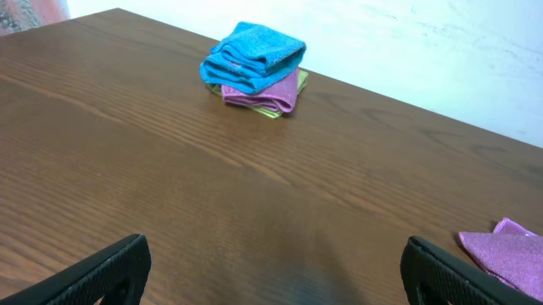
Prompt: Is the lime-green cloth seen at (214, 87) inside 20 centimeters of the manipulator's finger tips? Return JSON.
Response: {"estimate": false}

